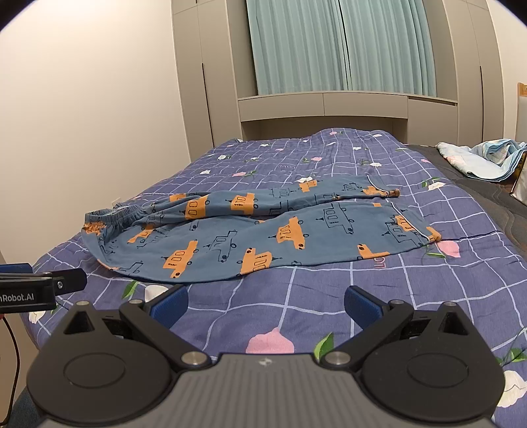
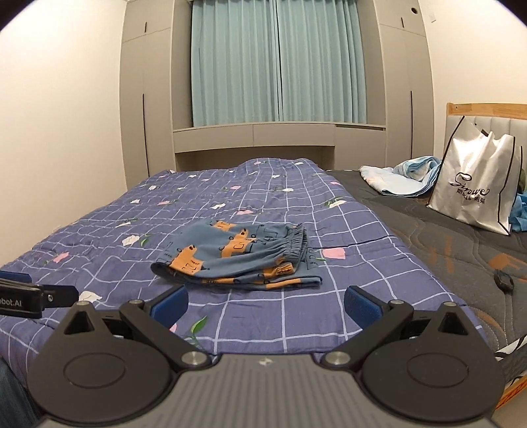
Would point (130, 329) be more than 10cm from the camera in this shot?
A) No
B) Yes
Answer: A
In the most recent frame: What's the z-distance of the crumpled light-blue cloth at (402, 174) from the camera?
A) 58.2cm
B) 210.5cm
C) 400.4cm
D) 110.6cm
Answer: D
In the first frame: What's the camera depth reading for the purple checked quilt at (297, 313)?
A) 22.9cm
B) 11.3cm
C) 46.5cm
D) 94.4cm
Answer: A
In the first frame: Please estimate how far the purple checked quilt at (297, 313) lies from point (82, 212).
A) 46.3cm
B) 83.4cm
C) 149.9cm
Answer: C
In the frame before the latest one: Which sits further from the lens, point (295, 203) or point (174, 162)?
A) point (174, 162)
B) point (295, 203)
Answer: A
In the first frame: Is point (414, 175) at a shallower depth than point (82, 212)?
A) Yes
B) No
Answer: A
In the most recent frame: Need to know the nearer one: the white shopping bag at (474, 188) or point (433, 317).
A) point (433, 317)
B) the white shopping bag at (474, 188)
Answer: A
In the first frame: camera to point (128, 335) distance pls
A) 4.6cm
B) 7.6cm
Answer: B
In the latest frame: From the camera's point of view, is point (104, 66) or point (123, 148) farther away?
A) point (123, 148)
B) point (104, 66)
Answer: A
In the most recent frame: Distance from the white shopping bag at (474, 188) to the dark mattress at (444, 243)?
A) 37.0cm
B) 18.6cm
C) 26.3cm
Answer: C
